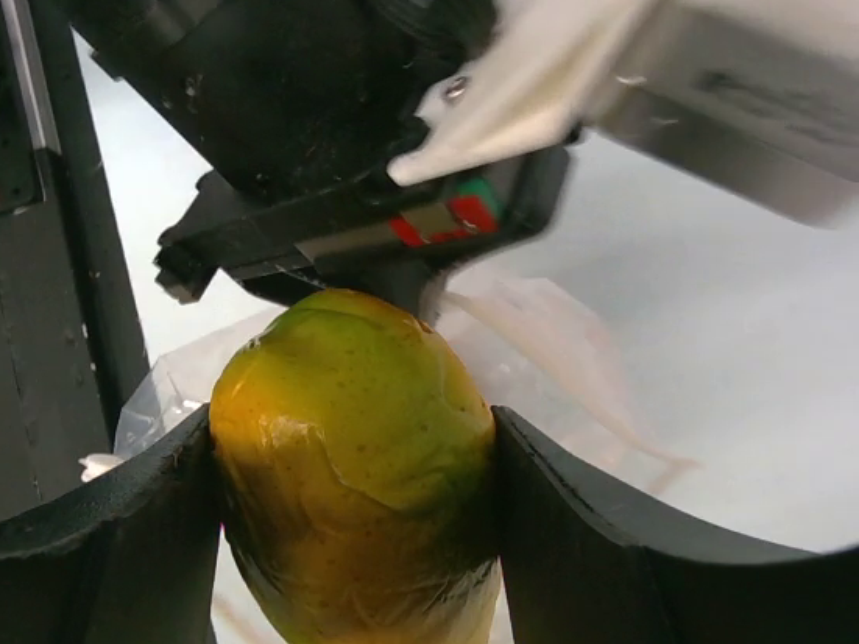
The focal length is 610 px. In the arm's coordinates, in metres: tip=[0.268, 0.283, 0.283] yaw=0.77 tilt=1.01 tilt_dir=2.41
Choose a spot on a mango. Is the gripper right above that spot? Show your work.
Mango: at (357, 549)
Where the gripper would land: (362, 417)
Gap right in the image ≈ 0.003 m
Gap up in the image ≈ -0.025 m
Image right, in the arm's axes = (cos(yaw), sin(yaw)) = (cos(0.77), sin(0.77)) = (0.718, 0.696)
Image up, in the arm's axes = (-sin(yaw), cos(yaw)) = (-0.696, 0.718)
Move = gap right · image right + gap up · image up = 0.003 · (0.718, 0.696) + (-0.025) · (-0.696, 0.718) = (0.020, -0.016) m
Goal = tip + move = (0.268, 0.283) + (0.020, -0.016) = (0.288, 0.267) m
Length of the move = √(0.020² + (-0.016)²) = 0.026 m
Lined up (within 0.02 m)? 0.026 ≥ 0.02, so no
